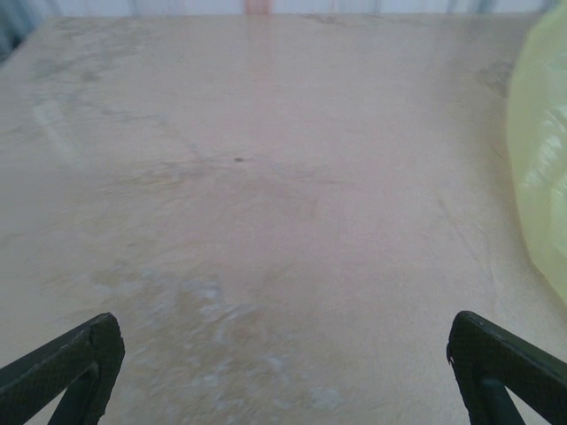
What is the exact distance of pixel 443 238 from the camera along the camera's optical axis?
0.209 metres

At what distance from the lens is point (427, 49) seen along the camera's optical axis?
35.4 cm

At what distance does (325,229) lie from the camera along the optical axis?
8.38 inches

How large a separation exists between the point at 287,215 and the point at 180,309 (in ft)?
0.277

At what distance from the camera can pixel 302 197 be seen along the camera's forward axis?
0.229m

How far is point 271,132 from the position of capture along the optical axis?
0.887ft

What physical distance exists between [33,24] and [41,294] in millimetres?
370

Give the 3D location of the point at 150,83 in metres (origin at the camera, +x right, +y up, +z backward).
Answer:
(-0.118, 0.115, -0.311)

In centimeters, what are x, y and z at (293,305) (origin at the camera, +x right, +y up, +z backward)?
(0.7, -5.0, -18.3)

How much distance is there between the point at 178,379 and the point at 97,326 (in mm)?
91

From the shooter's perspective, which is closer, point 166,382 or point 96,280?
point 166,382

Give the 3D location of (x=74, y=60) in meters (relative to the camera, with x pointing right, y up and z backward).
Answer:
(-0.203, 0.148, -0.337)

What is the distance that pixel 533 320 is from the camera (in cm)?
17.7

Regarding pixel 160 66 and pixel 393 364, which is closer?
pixel 393 364

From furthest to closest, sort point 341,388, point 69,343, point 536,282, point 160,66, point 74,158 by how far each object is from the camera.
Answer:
point 160,66 > point 74,158 > point 536,282 > point 341,388 > point 69,343

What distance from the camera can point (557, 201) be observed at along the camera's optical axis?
0.206 meters

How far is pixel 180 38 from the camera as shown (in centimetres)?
36.6

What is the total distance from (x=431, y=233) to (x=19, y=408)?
20.6 centimetres

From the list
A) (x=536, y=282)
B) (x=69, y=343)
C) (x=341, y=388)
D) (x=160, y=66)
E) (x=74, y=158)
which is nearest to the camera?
(x=69, y=343)

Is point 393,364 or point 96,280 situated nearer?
point 393,364

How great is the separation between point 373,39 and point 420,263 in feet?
0.893

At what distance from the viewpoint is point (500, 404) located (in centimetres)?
7.8

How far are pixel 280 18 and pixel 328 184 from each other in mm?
261
